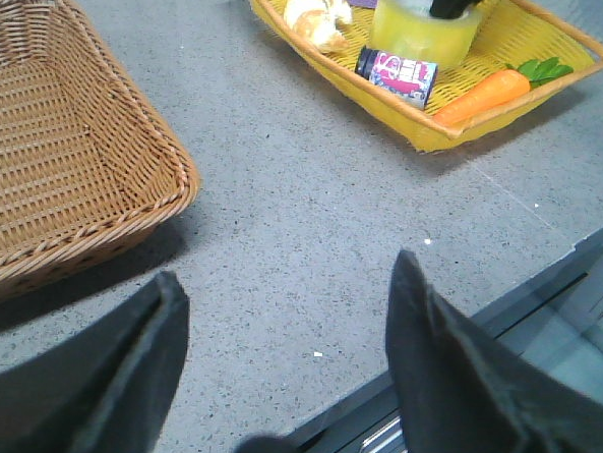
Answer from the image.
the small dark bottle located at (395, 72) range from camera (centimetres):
48.5
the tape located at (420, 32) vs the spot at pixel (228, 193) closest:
spot at pixel (228, 193)
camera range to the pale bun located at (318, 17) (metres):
0.544
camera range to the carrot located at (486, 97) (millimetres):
486
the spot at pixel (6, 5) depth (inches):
18.6
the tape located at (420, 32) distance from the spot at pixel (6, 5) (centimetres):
40.5
